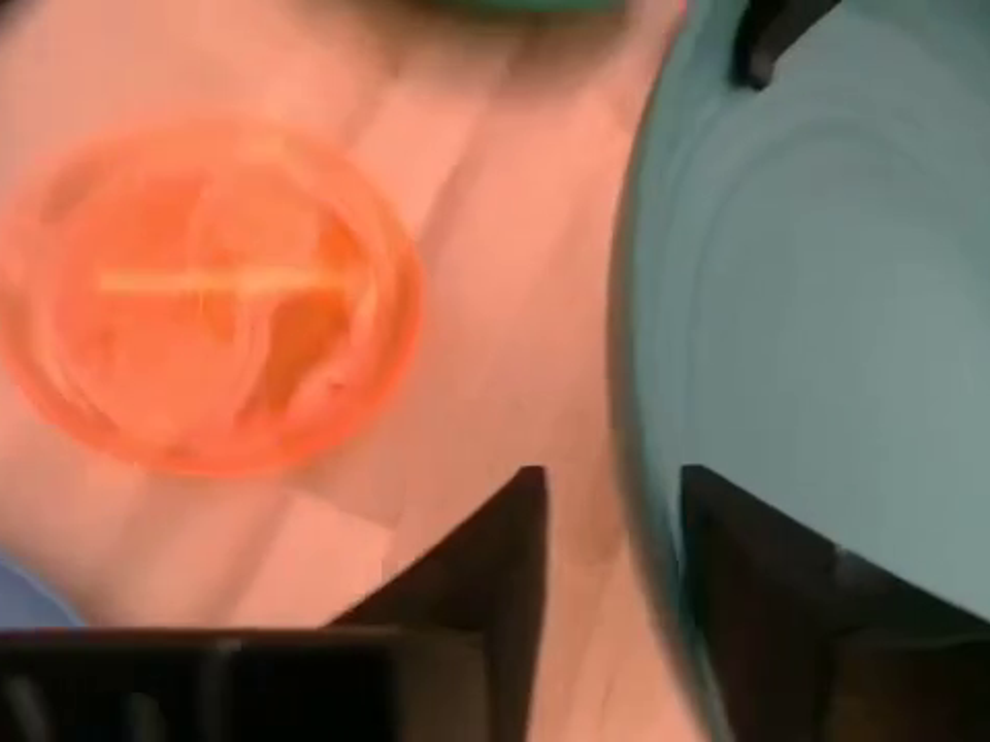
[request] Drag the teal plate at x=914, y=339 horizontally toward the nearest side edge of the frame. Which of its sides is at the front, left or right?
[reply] right
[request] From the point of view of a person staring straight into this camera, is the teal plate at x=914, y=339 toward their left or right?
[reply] left
